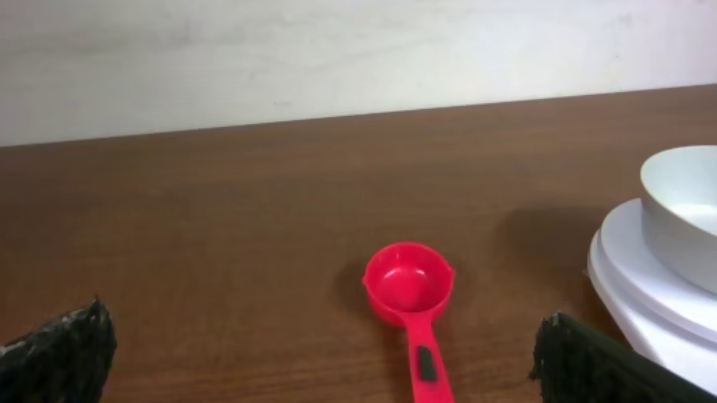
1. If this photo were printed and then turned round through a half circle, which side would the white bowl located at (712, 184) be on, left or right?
left
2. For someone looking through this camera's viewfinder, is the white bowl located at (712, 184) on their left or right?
right
